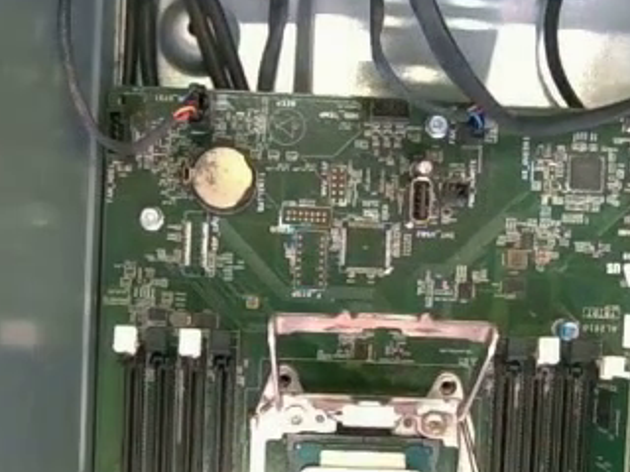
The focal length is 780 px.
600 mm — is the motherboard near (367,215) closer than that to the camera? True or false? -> true
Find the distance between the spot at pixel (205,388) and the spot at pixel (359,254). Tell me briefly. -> Roughly 69 mm.
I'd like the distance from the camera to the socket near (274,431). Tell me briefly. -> Around 261 mm.
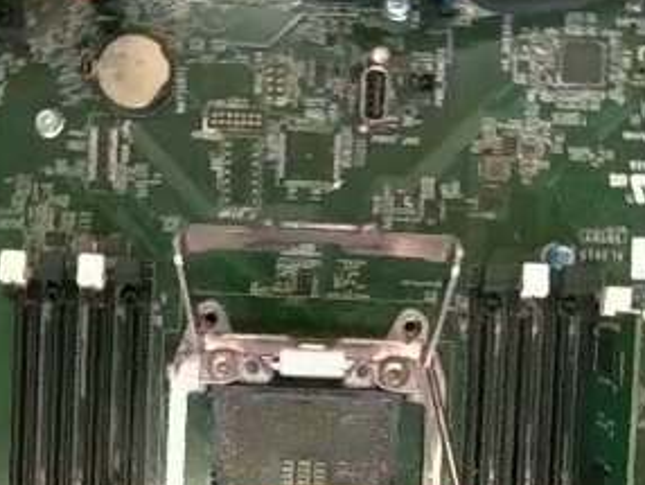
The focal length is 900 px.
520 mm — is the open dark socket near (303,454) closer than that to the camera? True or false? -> true
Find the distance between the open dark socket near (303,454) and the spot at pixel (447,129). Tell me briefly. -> Roughly 98 mm.
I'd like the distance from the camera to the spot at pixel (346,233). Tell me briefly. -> Around 250 mm.
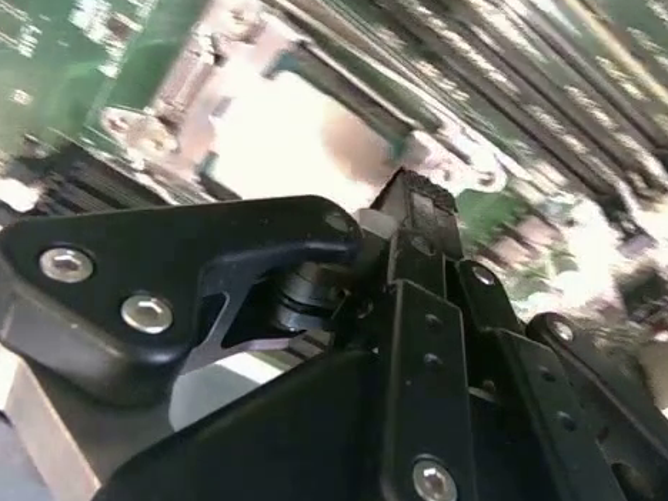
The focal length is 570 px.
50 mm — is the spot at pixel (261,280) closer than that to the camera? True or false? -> false
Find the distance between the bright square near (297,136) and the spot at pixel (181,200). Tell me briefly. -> Roughly 49 mm.
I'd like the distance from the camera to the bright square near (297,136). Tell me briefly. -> Around 157 mm.
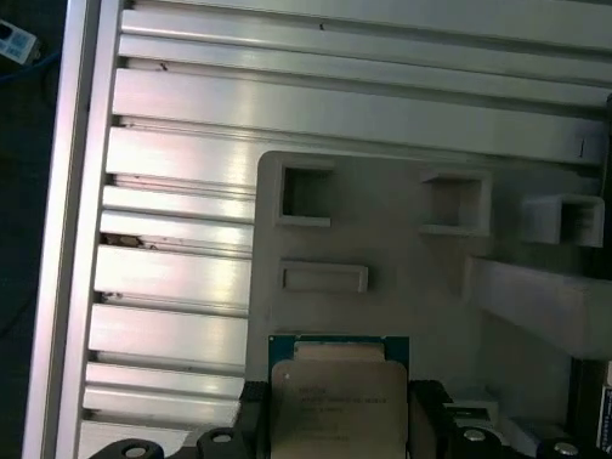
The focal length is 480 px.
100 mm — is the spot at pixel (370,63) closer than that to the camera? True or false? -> false
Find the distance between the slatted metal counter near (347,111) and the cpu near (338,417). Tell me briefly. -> Roughly 218 mm.
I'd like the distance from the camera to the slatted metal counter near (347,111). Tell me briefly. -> Around 318 mm.
